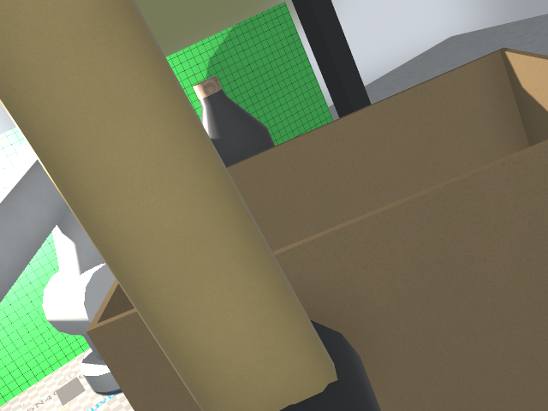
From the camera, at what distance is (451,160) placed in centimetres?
66.4

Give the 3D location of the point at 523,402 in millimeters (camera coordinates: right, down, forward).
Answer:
(172, 136, 416)

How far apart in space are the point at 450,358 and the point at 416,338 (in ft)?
0.093

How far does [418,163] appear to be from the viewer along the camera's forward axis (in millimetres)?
664

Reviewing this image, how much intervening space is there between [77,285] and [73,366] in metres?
0.220

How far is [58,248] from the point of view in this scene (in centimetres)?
78.1

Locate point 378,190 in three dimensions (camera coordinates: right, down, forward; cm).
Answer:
(11.7, -1.7, 67.4)

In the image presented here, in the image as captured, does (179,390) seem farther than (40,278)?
No

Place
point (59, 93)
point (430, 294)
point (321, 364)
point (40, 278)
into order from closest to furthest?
point (59, 93) < point (321, 364) < point (430, 294) < point (40, 278)

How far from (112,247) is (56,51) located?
0.275 ft

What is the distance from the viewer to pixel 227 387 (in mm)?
278

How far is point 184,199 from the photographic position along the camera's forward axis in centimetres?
25.4

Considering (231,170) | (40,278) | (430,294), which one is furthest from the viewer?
(40,278)

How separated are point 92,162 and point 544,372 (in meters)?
0.331

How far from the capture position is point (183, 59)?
3.264 ft

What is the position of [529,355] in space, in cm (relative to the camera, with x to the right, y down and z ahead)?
(17.1, 10.1, 40.4)

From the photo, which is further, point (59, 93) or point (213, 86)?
point (213, 86)

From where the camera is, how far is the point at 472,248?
1.243ft

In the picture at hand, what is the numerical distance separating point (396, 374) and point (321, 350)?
0.411 feet

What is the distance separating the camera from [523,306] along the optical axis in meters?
0.392

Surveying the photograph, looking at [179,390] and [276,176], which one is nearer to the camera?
[179,390]

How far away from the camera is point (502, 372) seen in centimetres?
40.8

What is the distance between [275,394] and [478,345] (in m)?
0.181
